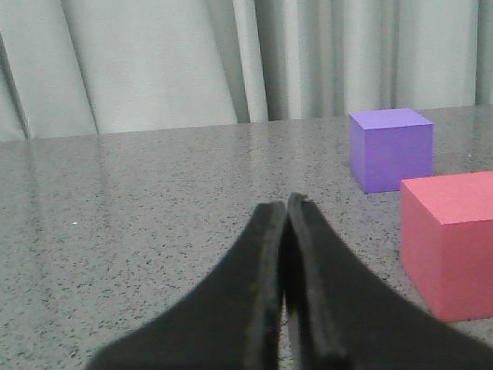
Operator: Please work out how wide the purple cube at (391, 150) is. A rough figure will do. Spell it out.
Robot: eight centimetres
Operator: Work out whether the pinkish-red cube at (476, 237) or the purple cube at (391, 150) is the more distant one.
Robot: the purple cube
